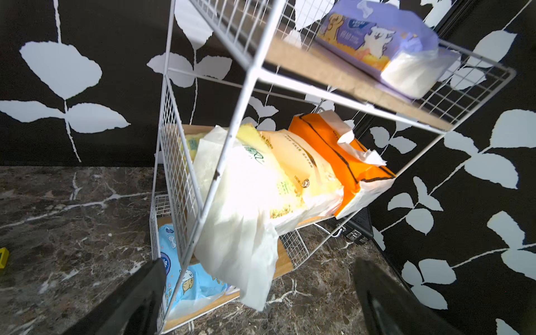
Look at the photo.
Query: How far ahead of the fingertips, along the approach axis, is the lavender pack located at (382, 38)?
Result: 6.6 in
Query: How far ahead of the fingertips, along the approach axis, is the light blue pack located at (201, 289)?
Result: 4.9 in
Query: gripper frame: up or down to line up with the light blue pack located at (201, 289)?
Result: down
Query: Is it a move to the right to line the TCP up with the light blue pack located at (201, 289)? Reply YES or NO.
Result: NO
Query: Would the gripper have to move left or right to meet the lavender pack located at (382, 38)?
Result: right
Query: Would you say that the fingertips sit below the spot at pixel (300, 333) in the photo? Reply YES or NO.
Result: NO
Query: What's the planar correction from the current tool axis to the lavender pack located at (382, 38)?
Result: right by 4.9 in / up by 4.2 in
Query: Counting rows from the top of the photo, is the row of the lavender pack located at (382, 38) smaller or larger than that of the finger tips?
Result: smaller
